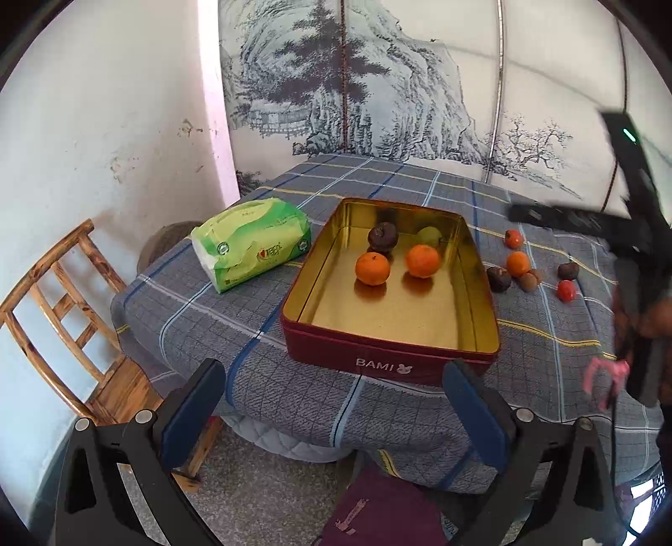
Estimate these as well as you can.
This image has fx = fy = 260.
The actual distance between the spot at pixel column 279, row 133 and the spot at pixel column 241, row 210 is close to 0.717 metres.
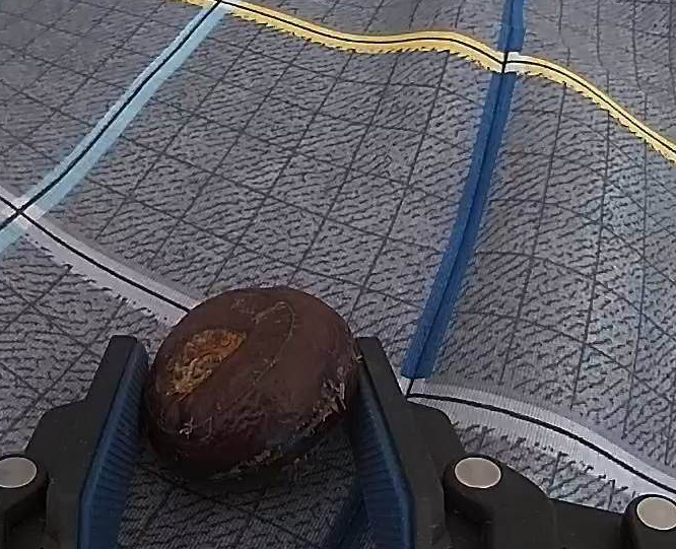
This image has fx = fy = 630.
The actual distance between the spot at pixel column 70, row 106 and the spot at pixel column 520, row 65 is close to 0.143 metres.
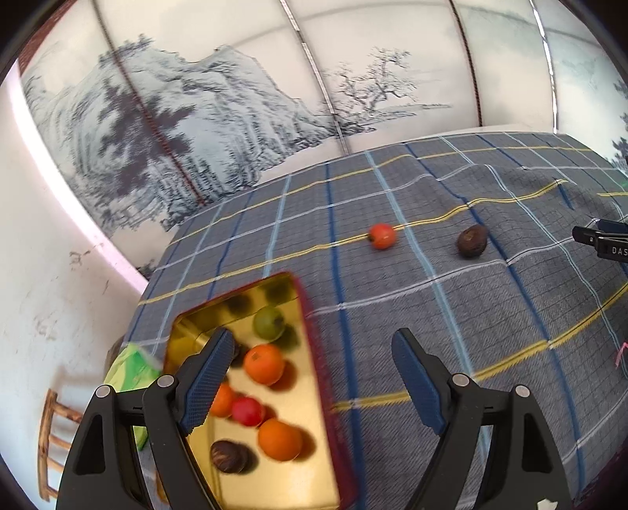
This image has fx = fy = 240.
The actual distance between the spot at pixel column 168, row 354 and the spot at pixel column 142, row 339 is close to 0.183 metres.
